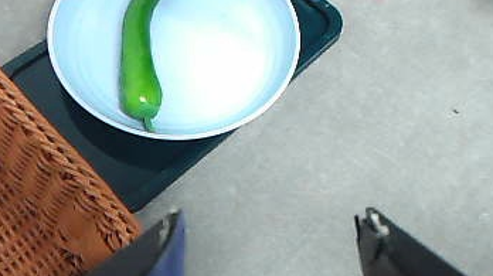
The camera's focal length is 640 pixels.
Question: Is the long glossy green pepper located at (139,82) in the direction the gripper goes when it moves left in the camera image?
Answer: Yes

Question: Moving the long glossy green pepper located at (139,82) away from the photo's centre by pushing: which side is the pusher on, right or left?
Answer: Right

